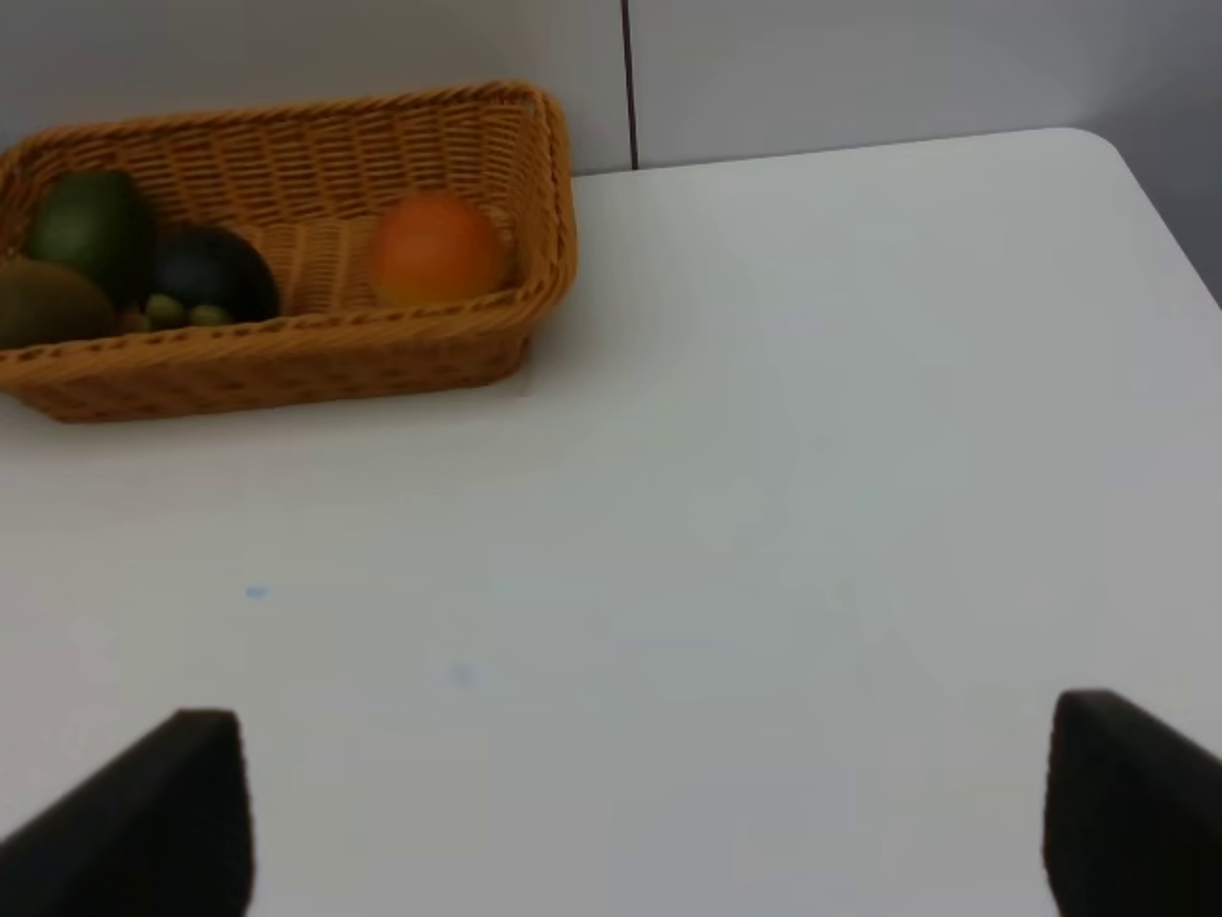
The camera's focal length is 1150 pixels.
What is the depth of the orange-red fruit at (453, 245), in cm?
55.7
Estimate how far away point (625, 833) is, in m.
0.39
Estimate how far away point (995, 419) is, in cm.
51.5
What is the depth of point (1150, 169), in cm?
70.3
